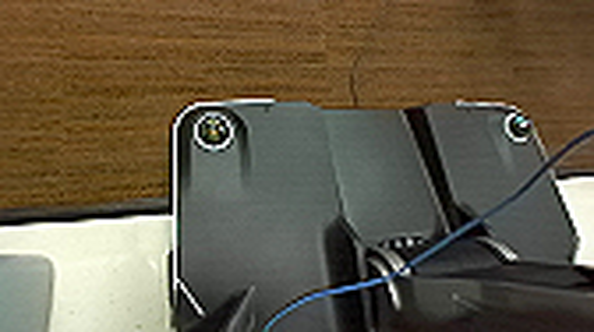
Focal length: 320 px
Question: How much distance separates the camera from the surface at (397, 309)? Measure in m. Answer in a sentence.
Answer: From the look of it, the surface at (397, 309) is 0.34m from the camera.

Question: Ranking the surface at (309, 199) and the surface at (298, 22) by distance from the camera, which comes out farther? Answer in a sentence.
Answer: Of the surface at (309, 199) and the surface at (298, 22), the camera is farther from the surface at (298, 22).

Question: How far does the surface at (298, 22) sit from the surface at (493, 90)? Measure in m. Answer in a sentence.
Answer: The direct distance between the surface at (493, 90) and the surface at (298, 22) works out to 0.63m.

